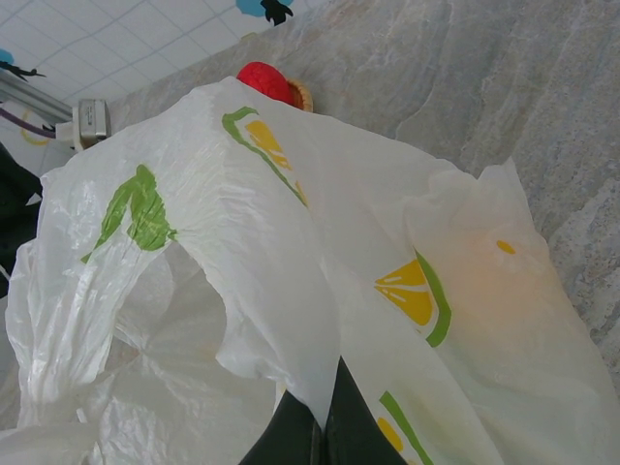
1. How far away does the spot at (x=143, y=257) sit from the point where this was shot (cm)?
Approx. 13.7 cm
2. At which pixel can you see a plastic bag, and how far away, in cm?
(x=292, y=243), 9.7 cm
